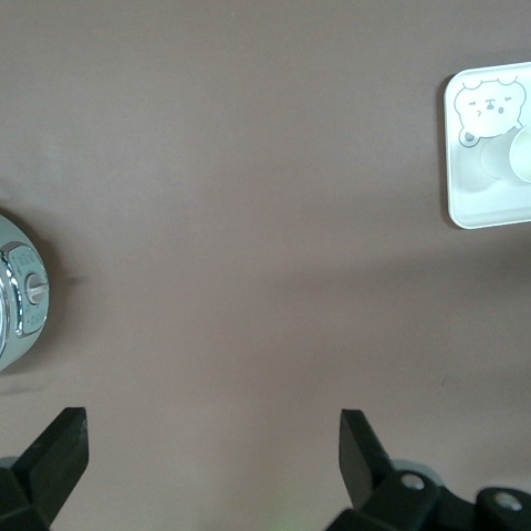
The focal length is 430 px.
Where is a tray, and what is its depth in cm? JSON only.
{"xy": [493, 100], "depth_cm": 60.0}
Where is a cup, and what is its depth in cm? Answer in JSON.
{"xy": [530, 154], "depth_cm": 53.9}
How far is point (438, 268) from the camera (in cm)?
64.5
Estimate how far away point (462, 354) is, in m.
0.671
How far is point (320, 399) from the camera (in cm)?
67.8
